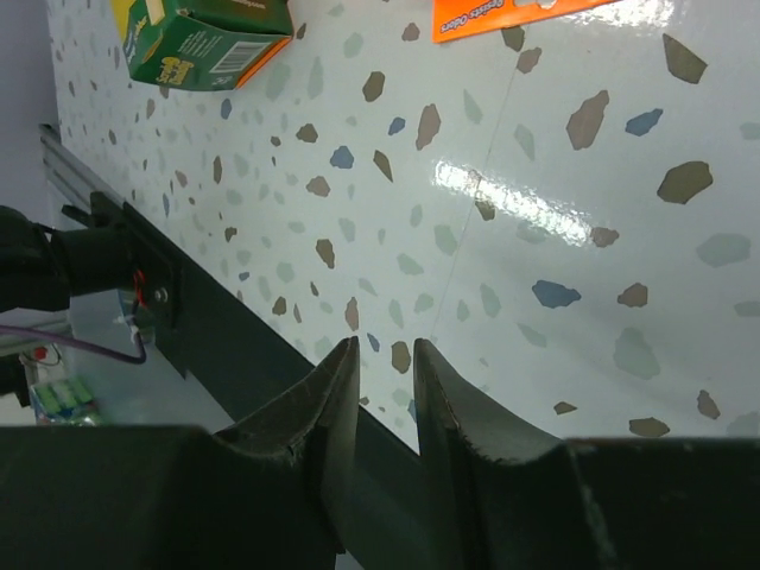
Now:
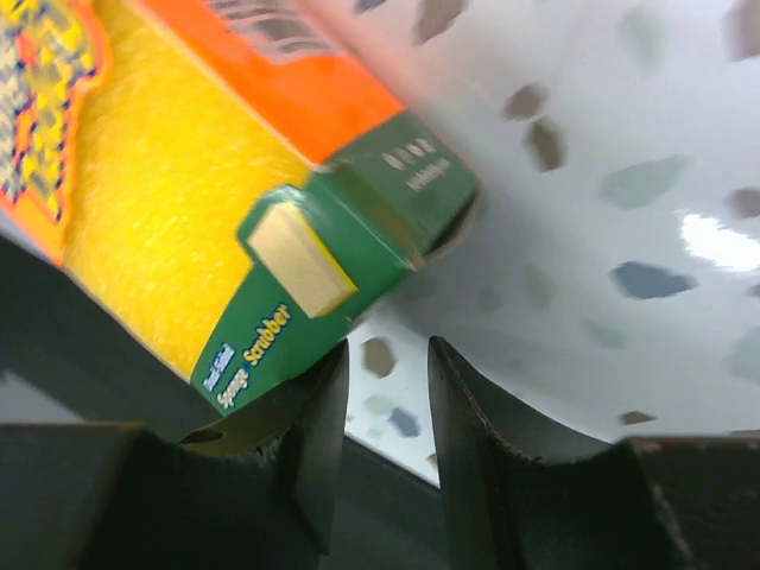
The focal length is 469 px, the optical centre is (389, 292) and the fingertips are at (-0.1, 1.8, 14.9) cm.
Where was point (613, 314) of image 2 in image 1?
[536, 318]
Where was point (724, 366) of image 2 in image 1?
[613, 360]
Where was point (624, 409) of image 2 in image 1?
[554, 399]
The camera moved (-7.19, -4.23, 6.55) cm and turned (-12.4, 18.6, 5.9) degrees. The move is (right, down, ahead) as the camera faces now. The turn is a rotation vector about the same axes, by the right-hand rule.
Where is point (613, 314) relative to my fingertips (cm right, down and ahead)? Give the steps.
Same point in image 1: (536, 318)
Lens distortion: small
With the camera's turn undone = (536, 318) rotated by (12.4, -18.6, -5.9) degrees = (376, 209)
Shift in x = 376 - 613 = -237 px
Pixels from centre = 376 - 389 = -13 px
Depth = (focal length * move right - pixels from centre * move ahead) / shift = (469 * (-7.19) - (-13) * 6.55) / (-237) = (-3372.11 - (-85.15)) / (-237) = -3286.96 / (-237) = 13.9 cm
Right of the camera = (x - centre x) * depth / focal length = (613 - 389) * 13.9 / 469 = 6.6 cm
Down from the camera = (y - centre y) * depth / focal length = (314 - 292) * 13.9 / 469 = 0.7 cm
Offset = (right, down, depth) - fingertips = (6.6, 0.7, 13.9) - (-0.1, 1.8, 14.9) = (6.7, -1.1, -1.0) cm
Would the fingertips close on that exact spot? no
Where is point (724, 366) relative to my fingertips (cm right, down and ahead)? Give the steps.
Same point in image 1: (613, 360)
Lens distortion: small
With the camera's turn undone = (613, 360) rotated by (12.4, -18.6, -5.9) degrees = (445, 242)
Shift in x = 445 - 724 = -279 px
Pixels from centre = 445 - 389 = 56 px
Depth = (focal length * move right - pixels from centre * move ahead) / shift = (469 * (-7.19) - 56 * 6.55) / (-279) = (-3372.11 - 366.8) / (-279) = -3738.91 / (-279) = 13.4 cm
Right of the camera = (x - centre x) * depth / focal length = (724 - 389) * 13.4 / 469 = 9.6 cm
Down from the camera = (y - centre y) * depth / focal length = (366 - 292) * 13.4 / 469 = 2.1 cm
Offset = (right, down, depth) - fingertips = (9.6, 2.1, 13.4) - (-0.1, 1.8, 14.9) = (9.7, 0.3, -1.5) cm
Would the fingertips close on that exact spot? no
